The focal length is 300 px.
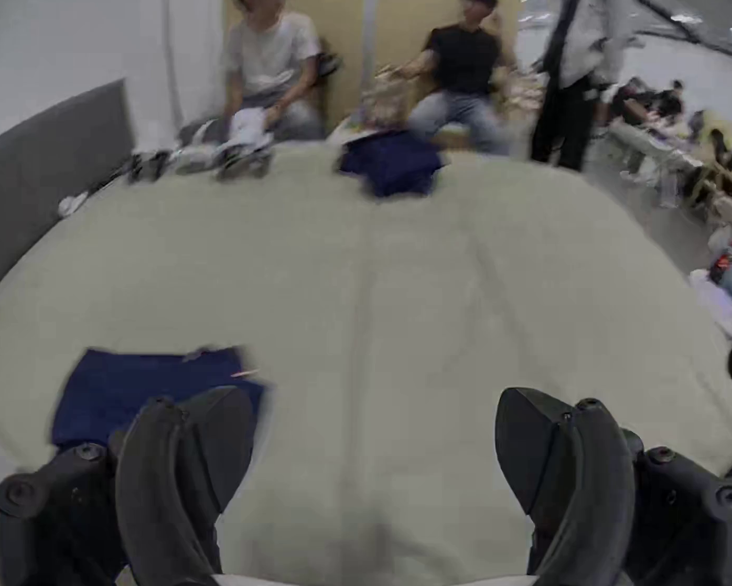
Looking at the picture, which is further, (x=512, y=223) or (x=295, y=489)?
(x=512, y=223)

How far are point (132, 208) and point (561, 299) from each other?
43.46 inches

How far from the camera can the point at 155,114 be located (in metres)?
1.100

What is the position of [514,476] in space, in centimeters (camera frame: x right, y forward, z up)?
(5.1, 8.5, -6.6)

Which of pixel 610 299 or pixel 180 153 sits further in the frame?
pixel 180 153

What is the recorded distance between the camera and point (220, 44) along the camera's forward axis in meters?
1.352

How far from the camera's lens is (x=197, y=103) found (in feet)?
4.529

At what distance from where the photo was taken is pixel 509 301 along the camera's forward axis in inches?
18.32

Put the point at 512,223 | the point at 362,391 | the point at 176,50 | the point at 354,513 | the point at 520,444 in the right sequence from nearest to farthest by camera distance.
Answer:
the point at 520,444 → the point at 354,513 → the point at 362,391 → the point at 512,223 → the point at 176,50

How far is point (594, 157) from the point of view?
284.7 cm

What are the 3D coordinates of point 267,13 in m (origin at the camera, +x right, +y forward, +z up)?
(-0.462, 0.876, 1.225)

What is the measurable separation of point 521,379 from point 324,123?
1.919 meters

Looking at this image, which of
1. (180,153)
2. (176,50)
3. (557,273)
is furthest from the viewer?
(176,50)

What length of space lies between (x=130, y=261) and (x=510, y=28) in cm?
222.3

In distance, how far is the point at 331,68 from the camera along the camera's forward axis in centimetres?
145.6

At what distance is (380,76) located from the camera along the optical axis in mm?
1495

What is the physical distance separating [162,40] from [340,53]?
109.6 cm

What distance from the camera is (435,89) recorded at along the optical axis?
1.428 m

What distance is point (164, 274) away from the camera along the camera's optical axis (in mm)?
497

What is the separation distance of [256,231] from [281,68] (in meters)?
1.049

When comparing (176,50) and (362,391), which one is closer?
(362,391)

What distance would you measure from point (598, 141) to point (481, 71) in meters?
4.003

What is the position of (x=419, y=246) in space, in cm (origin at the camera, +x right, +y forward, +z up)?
(10.3, 56.5, 8.9)
